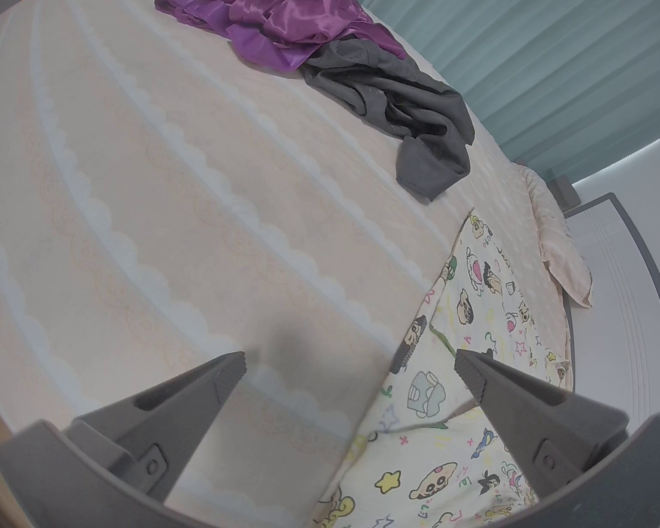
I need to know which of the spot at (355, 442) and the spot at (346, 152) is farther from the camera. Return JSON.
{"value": "spot at (346, 152)"}
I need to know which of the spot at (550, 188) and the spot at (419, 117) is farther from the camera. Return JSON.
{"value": "spot at (550, 188)"}
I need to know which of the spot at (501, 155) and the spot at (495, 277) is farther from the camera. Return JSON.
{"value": "spot at (501, 155)"}
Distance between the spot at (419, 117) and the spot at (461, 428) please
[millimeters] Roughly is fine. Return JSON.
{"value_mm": 365}
